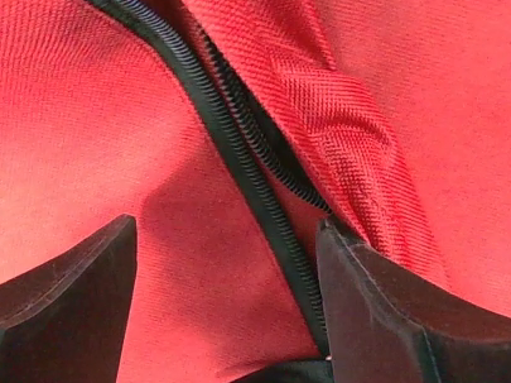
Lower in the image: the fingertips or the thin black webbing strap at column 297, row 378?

The thin black webbing strap at column 297, row 378.

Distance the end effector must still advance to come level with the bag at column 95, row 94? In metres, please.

Roughly 0.016 metres.

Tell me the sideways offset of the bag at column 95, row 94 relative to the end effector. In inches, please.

1.3 inches to the left.

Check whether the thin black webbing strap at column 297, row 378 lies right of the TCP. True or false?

True.

